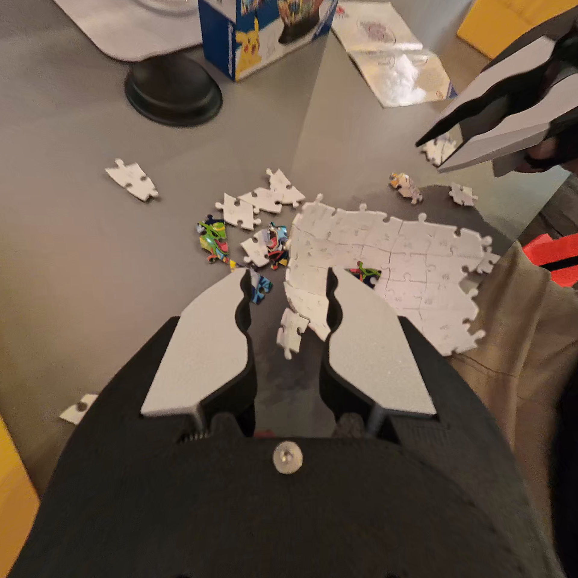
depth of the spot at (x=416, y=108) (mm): 330
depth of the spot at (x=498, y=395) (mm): 221
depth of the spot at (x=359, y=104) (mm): 307
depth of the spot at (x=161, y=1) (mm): 271
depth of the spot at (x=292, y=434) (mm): 175
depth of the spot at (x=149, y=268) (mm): 190
